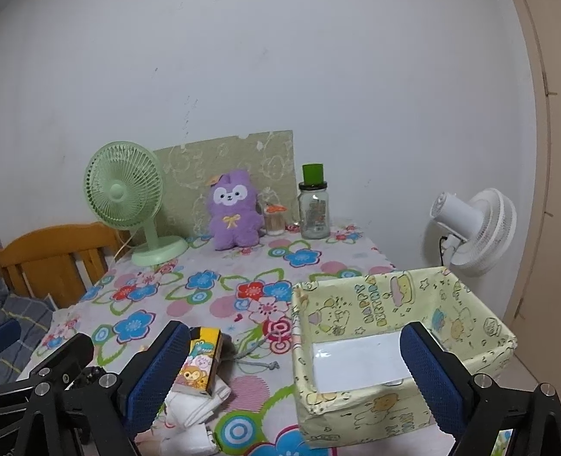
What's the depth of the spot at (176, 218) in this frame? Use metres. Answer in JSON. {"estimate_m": 0.803}
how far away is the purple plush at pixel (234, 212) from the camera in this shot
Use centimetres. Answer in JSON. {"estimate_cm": 67.9}
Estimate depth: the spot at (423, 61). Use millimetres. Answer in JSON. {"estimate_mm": 663}
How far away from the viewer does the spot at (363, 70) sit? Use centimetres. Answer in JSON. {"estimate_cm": 68.2}
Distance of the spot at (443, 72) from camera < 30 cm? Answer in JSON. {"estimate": false}
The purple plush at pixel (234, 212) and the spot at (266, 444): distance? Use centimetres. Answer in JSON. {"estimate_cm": 55.2}
